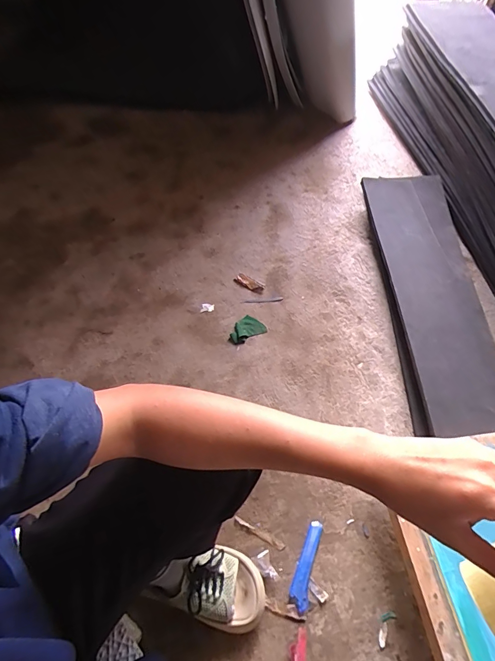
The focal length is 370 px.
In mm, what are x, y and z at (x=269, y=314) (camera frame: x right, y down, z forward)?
(55, -41, 932)

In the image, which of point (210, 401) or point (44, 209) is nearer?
point (210, 401)

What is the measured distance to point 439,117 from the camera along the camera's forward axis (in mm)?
1222

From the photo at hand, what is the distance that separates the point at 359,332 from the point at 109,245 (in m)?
0.736

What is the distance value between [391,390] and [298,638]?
1.599 feet

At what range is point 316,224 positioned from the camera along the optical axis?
44.30 inches

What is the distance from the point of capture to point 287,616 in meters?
0.592

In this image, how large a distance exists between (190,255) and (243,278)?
18.2 centimetres

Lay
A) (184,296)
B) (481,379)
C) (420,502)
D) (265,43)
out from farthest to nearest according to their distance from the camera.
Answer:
(265,43)
(184,296)
(481,379)
(420,502)

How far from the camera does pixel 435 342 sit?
818 mm

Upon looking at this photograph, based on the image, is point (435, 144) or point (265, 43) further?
point (265, 43)

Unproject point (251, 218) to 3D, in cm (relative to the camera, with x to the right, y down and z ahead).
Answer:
(1.3, -34.9, 114.4)

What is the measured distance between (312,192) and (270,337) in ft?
1.976

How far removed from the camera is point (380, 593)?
613 millimetres

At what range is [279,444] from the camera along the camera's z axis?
11.31 inches

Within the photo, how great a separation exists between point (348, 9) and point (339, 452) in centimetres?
173.7

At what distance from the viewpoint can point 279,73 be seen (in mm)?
1490

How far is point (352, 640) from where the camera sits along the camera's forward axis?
1.895 ft

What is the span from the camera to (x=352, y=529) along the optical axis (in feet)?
2.186

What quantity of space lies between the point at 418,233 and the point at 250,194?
52.8cm

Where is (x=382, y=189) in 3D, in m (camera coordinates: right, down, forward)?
(0.417, -0.436, 1.134)

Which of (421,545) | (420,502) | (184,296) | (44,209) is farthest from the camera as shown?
(44,209)
